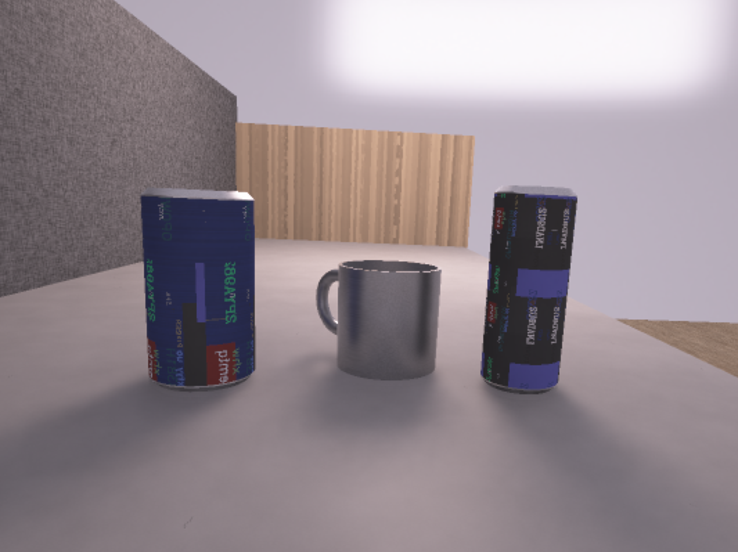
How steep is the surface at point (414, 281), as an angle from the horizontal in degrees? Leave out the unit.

90

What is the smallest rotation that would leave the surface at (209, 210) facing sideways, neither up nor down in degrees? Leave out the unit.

0

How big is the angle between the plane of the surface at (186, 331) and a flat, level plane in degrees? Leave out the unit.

90

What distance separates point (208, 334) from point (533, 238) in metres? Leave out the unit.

0.21

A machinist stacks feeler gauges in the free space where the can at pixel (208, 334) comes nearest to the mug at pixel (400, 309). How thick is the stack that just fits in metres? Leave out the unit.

0.06

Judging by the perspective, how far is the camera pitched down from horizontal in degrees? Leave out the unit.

8

